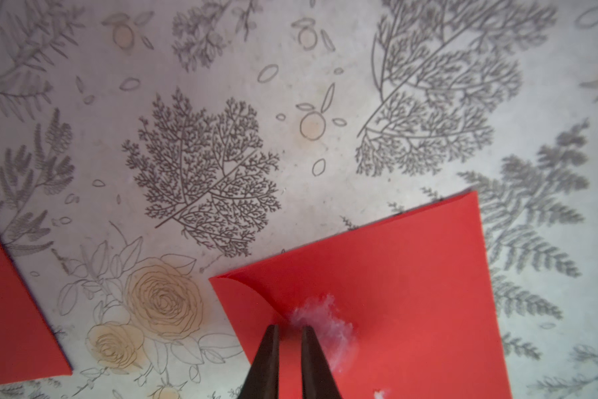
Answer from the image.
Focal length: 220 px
Q: gripper to the near-centre red envelope located at <398, 276> move?? left right up down fwd back
A: 41 millimeters right, 24 millimeters up and 6 millimeters forward in the gripper frame.
